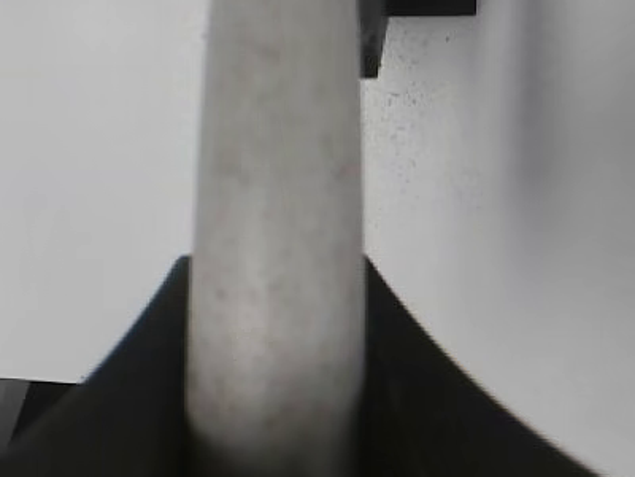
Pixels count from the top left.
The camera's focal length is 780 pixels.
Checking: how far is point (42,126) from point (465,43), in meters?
0.166 metres.
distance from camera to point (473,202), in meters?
0.296 metres.
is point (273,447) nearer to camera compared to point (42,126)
Yes.
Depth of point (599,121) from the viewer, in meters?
0.278 metres.
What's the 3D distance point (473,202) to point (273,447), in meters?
0.222 metres.
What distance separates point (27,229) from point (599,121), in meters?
0.228 metres.
